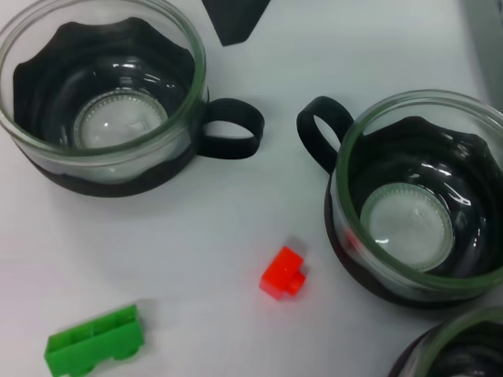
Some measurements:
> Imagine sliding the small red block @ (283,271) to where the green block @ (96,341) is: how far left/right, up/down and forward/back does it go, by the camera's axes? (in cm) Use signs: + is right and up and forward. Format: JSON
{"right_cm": -6.4, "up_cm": -2.0, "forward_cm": -1.6}
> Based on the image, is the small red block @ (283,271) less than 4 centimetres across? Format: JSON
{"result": true}
